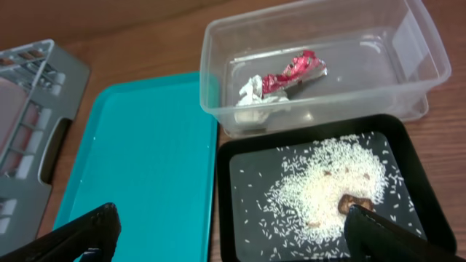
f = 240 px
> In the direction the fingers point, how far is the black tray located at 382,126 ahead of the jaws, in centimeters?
25.1 centimeters.
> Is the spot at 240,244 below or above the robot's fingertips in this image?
Below.
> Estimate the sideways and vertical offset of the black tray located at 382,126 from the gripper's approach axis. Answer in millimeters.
Right: 225 millimeters; down: 69 millimeters.
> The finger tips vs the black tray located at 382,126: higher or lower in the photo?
Lower.
